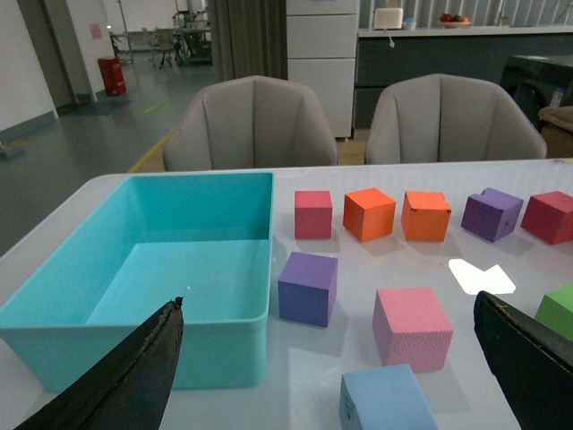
If I'm looking through this camera, how far away is the surface at 572,160 in centimeters? -> 85 cm
which of the surface at 488,320 and the surface at 465,279 does the camera see from farther away -> The surface at 465,279
Please tell me the depth of the surface at 200,157 as seen from the camera. Measure in centimeters. -> 101 cm
